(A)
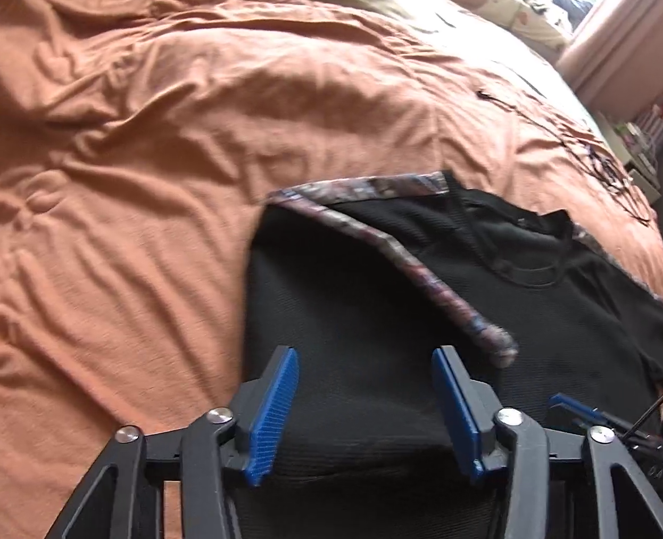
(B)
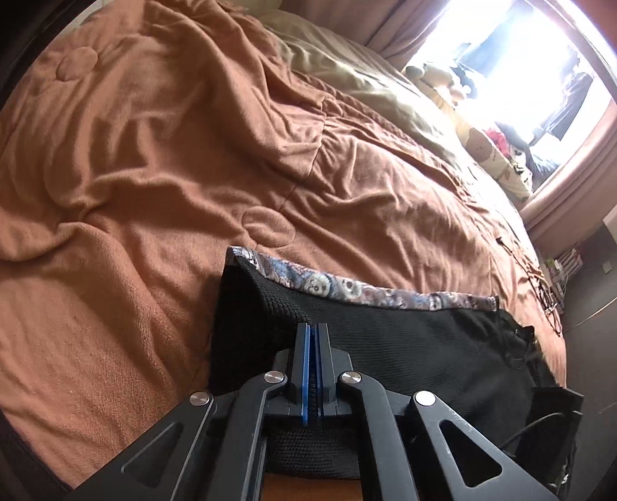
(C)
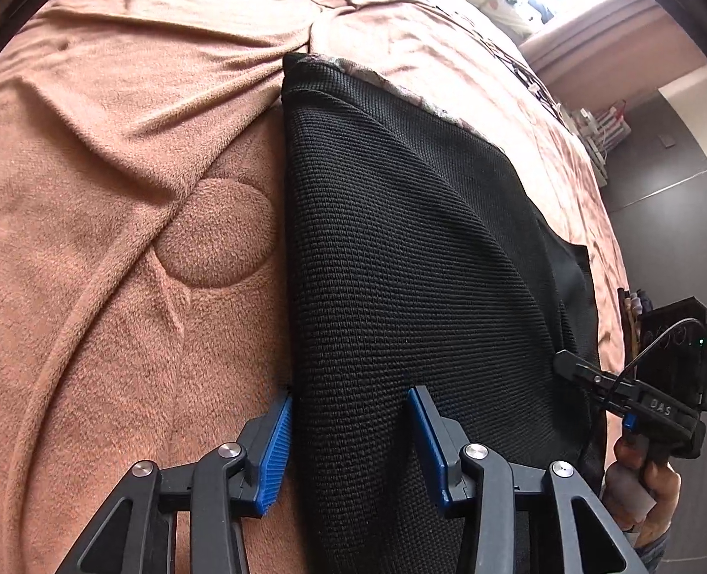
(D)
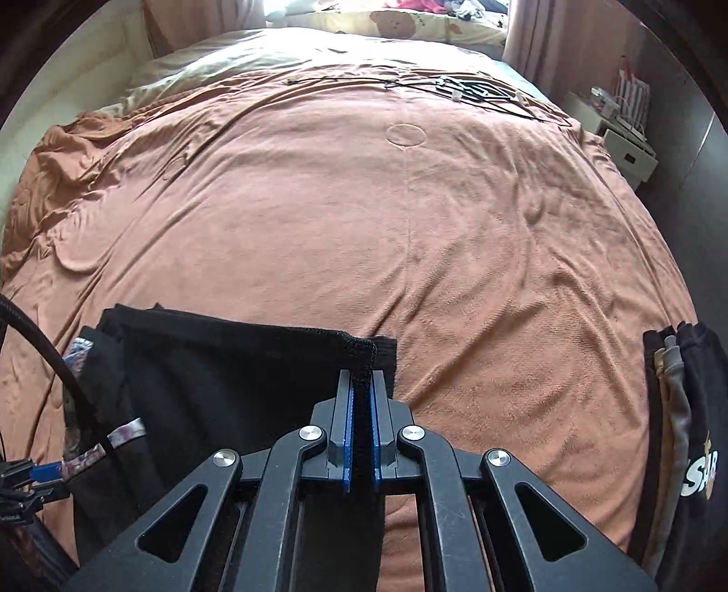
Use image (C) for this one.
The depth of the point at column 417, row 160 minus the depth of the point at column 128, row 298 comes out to 5.6 cm.
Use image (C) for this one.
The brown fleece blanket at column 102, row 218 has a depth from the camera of 9.2 cm.
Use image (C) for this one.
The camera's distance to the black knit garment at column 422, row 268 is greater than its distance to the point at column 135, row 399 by 4.8 cm.
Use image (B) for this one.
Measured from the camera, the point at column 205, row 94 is 19.9 cm away.
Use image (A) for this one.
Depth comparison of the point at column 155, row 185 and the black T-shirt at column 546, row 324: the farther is the black T-shirt at column 546, row 324.
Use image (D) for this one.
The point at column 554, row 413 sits 19.3 cm from the camera.
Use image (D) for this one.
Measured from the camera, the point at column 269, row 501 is 5.5 cm away.
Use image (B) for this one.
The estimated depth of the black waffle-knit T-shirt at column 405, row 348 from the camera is 21.2 cm.
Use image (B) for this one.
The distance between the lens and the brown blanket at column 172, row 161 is 19.3 cm.
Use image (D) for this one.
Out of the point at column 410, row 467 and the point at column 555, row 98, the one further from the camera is the point at column 555, row 98.
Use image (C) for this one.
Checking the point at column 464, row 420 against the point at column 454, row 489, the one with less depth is the point at column 454, row 489.
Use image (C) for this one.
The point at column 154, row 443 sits 8.1 cm from the camera.
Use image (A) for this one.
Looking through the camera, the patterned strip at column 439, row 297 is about 22.6 cm away.
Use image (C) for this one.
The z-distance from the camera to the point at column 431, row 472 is 7.5 cm.
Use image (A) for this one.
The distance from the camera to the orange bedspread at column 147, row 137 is 24.4 cm.
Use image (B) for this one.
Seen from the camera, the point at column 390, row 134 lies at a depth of 48.5 cm.
